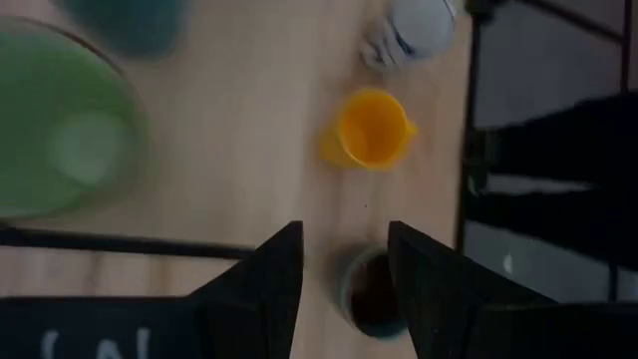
the yellow mug z distance from camera: 45.6 centimeters
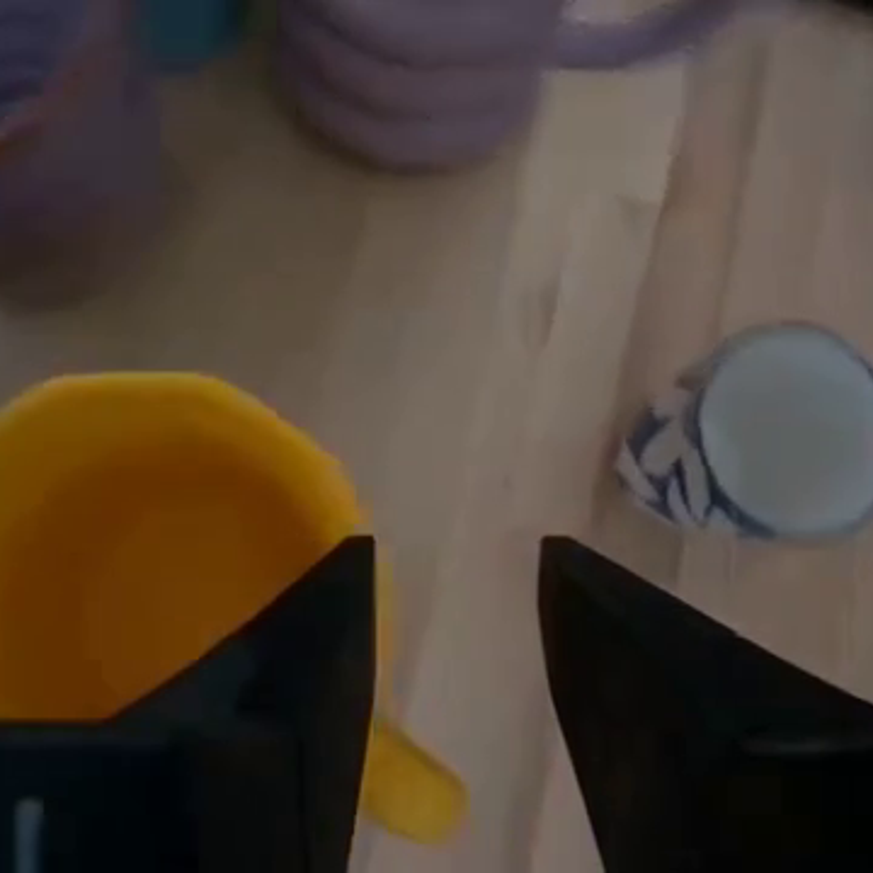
the handle located at x=411, y=789 z distance from camera: 15.3 centimeters
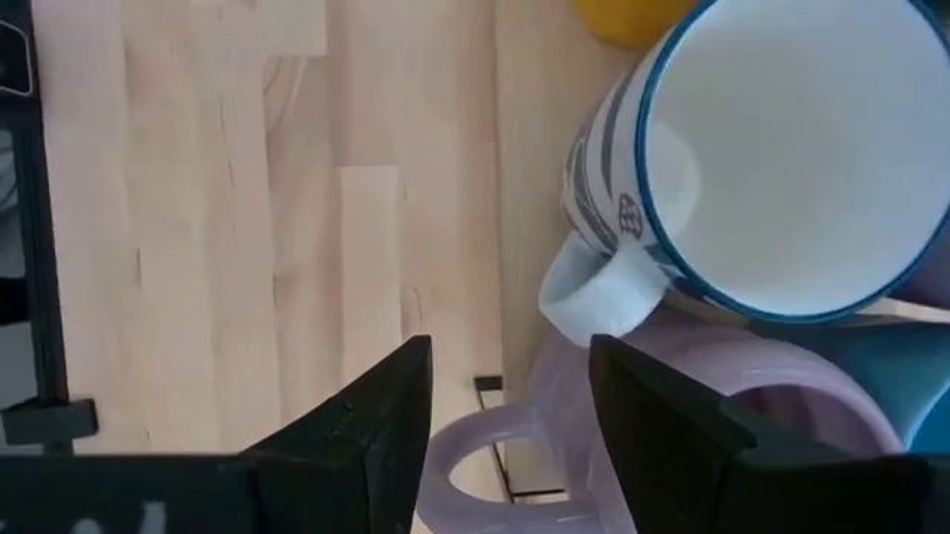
the blue mug located at x=892, y=356 z distance from camera: 15.2 centimeters
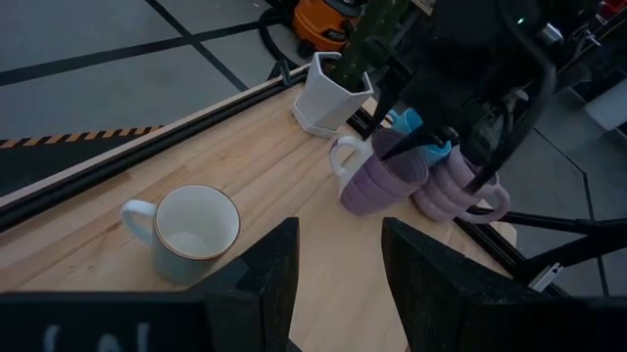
the blue mug located at x=406, y=122 z distance from camera: 45.4 centimeters
